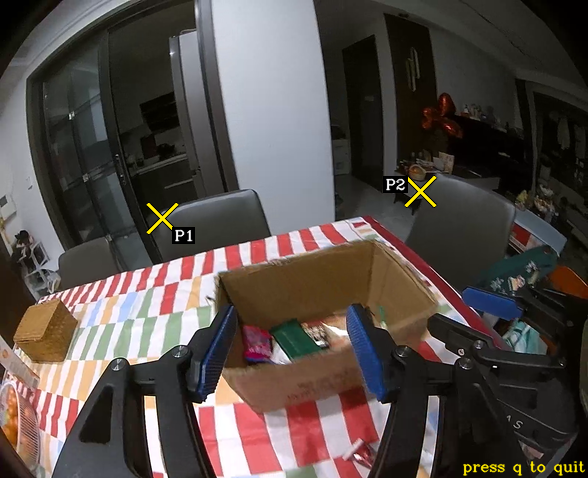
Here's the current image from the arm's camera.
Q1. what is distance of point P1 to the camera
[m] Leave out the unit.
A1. 0.664

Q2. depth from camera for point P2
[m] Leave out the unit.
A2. 1.999

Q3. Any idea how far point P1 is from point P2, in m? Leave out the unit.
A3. 2.258

